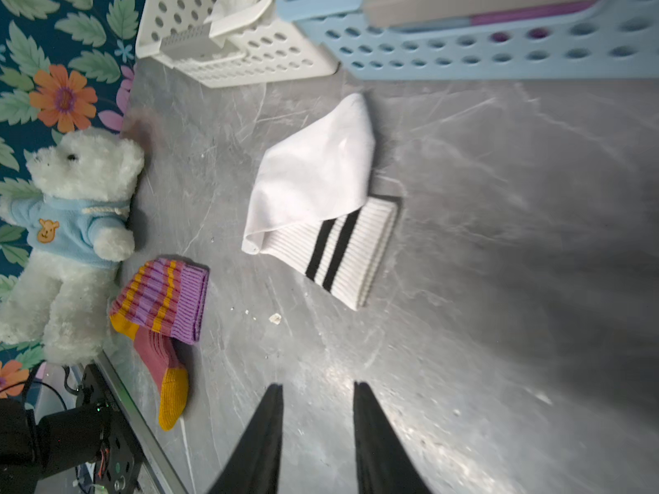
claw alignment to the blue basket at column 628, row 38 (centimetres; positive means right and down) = [12.3, -10.6]
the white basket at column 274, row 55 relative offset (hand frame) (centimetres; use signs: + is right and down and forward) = [-3.1, -11.2, 19.4]
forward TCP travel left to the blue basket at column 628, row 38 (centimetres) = 6.8
